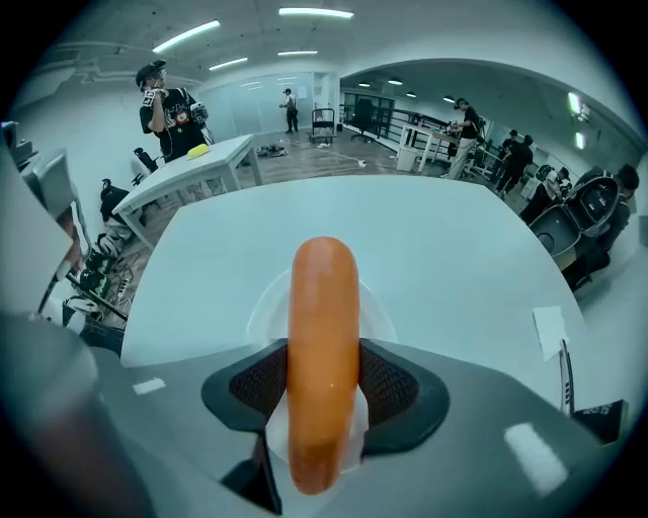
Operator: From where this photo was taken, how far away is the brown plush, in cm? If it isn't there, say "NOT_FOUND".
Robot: NOT_FOUND
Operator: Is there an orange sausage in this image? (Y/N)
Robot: Y
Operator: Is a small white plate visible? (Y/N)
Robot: Y
